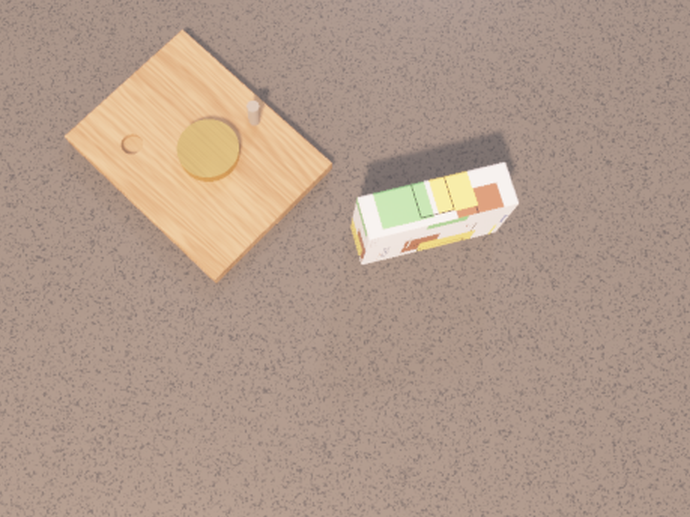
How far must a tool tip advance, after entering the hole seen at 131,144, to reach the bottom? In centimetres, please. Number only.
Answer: 0.3
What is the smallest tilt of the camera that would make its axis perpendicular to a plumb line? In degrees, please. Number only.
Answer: 76
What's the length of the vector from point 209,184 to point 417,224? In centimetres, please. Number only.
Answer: 10.3
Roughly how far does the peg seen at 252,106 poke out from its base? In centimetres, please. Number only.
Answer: 1.6
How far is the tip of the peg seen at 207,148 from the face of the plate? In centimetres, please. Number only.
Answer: 0.6
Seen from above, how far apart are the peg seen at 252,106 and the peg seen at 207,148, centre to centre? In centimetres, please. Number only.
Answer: 2.7
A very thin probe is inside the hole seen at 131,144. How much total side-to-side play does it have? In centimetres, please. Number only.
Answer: 1.0
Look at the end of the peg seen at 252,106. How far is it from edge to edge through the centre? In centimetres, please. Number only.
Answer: 0.6
